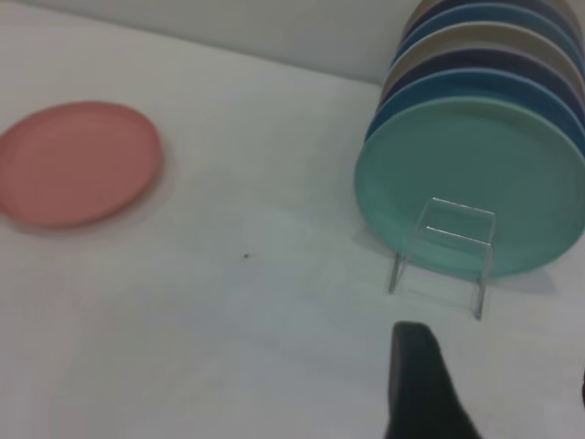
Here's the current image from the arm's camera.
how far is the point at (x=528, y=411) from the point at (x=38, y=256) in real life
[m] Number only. 0.491
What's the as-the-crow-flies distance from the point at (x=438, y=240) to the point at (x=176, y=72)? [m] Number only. 0.454
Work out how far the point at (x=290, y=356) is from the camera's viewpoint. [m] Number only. 0.506
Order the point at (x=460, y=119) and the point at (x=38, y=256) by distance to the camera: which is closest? point at (x=460, y=119)
